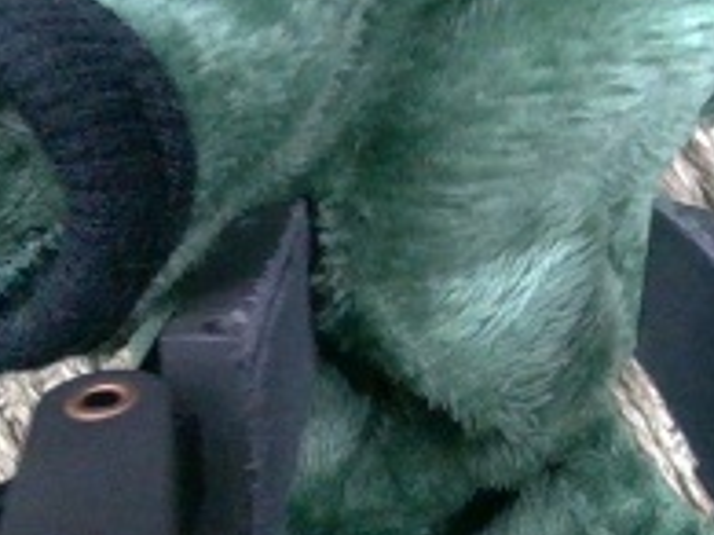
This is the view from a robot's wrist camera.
Depth reading at pixel (444, 382)? (Unit: cm) Format: JSON -> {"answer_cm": 11.4}
Tell me the distance from the camera to pixel (616, 463). (Unit: cm) Format: JSON -> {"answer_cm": 12.6}
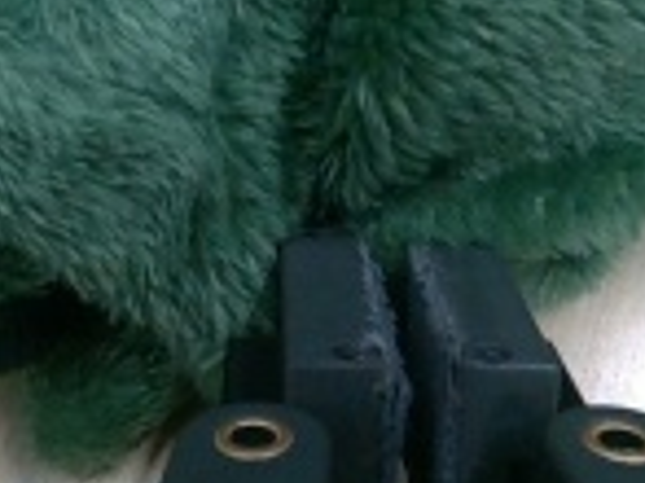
Depth reading at pixel (471, 182)? (Unit: cm) Format: JSON -> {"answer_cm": 9.3}
Tell me the distance from the camera to pixel (550, 212). (Unit: cm) Format: JSON -> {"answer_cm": 9.3}
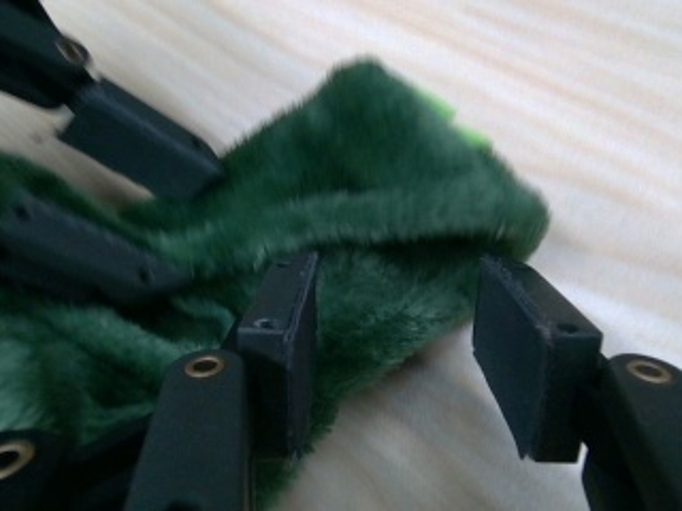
Depth reading at pixel (414, 275)? (Unit: cm) Format: JSON -> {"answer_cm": 11.0}
Tell me the distance from the camera to pixel (9, 267). (Unit: cm) Format: JSON -> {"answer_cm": 9.6}
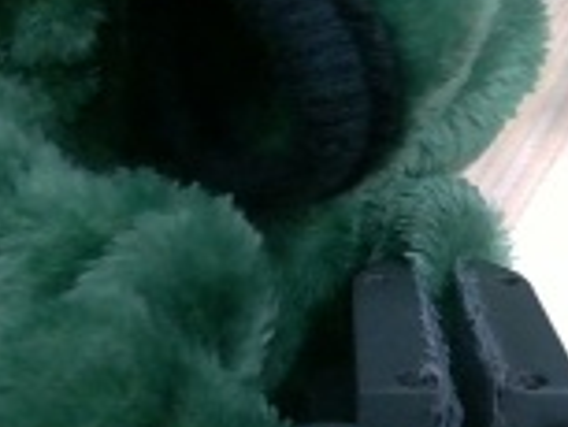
Depth reading at pixel (555, 228)? (Unit: cm) Format: JSON -> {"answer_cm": 14.0}
Tell me the distance from the camera to pixel (79, 291). (Unit: cm) Format: JSON -> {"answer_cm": 7.2}
